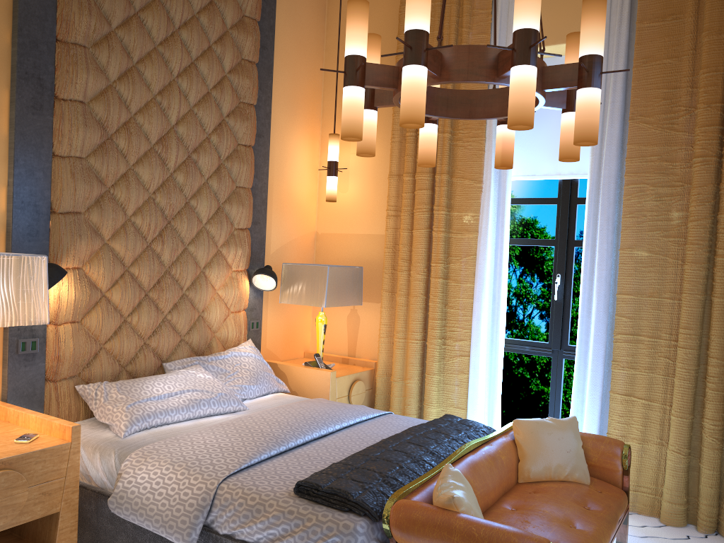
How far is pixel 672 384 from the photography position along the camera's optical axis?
12.3 feet

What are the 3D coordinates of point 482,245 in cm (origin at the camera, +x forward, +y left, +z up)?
(436, -84, 27)

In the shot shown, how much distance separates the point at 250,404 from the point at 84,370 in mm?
1013

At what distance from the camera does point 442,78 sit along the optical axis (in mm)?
2299

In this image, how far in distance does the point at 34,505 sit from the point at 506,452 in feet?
7.06

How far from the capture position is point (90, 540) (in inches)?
116

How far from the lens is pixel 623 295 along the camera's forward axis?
3.89 metres

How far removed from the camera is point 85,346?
11.2ft

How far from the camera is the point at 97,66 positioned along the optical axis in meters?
3.39

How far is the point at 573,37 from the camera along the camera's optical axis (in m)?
2.64

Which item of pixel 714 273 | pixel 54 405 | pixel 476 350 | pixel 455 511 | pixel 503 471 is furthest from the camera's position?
pixel 476 350

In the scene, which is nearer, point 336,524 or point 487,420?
point 336,524

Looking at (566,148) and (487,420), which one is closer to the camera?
(566,148)

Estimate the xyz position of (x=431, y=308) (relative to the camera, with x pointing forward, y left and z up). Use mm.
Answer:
(4508, -501, -172)

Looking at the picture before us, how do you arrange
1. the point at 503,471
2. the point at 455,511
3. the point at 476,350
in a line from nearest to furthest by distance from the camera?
1. the point at 455,511
2. the point at 503,471
3. the point at 476,350

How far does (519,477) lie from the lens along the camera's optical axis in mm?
3192

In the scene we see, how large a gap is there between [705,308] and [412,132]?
2.26m

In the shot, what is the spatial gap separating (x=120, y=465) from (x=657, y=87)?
3.65m

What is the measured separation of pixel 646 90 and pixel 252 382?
3.05 m

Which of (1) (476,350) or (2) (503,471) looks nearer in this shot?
(2) (503,471)

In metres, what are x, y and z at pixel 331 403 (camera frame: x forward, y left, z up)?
(3.87, 0.19, -0.73)

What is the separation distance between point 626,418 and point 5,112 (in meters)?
3.87

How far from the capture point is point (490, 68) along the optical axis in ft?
7.43
